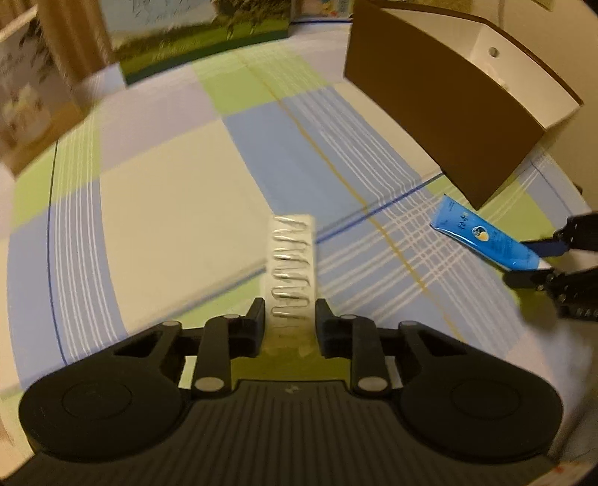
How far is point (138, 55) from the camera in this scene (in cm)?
27.8

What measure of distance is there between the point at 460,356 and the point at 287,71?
0.367 m

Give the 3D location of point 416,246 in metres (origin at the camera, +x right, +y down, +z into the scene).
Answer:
(0.101, 0.007, 0.212)

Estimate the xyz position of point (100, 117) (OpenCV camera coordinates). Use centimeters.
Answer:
(-25.1, -15.7, 27.7)

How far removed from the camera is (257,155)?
248 millimetres

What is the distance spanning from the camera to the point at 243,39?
343 millimetres

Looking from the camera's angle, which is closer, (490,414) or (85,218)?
(490,414)

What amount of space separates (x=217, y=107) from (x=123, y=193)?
14.0 cm

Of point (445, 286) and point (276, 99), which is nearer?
point (445, 286)

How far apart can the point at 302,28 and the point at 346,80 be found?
8.13 inches

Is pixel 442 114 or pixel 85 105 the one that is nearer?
pixel 442 114

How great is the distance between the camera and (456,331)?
178mm

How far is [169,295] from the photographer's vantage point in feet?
0.609

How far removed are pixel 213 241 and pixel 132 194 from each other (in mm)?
97

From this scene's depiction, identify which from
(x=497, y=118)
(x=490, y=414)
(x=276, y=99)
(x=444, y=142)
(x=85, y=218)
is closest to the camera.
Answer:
(x=490, y=414)

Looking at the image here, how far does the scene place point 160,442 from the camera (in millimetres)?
39

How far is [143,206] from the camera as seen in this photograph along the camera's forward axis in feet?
0.715

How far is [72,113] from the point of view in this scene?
0.827 ft

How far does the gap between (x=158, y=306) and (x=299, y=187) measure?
147 millimetres

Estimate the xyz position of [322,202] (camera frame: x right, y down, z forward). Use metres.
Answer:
(0.025, -0.029, 0.227)

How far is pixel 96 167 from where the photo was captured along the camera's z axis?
0.782ft

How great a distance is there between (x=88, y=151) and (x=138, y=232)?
151 mm

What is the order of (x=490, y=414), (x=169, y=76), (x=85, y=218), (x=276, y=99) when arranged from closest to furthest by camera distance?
(x=490, y=414), (x=85, y=218), (x=276, y=99), (x=169, y=76)
